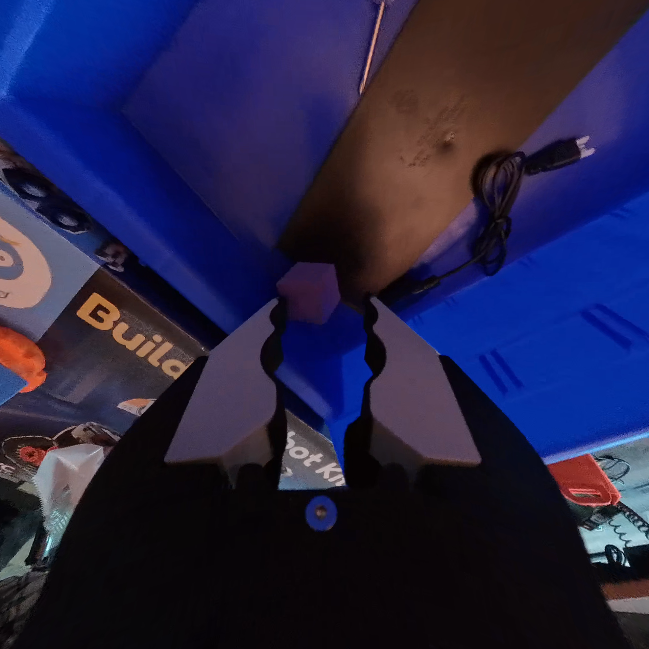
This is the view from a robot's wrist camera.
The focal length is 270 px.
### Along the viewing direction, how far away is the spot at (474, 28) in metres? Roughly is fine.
About 0.11 m

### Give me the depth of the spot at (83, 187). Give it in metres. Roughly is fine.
About 0.10 m

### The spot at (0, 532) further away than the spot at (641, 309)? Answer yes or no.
Yes

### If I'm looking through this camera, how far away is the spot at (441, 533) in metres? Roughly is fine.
About 0.05 m

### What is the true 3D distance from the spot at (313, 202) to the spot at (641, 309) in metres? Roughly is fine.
About 0.15 m

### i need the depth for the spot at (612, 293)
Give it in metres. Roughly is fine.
About 0.12 m

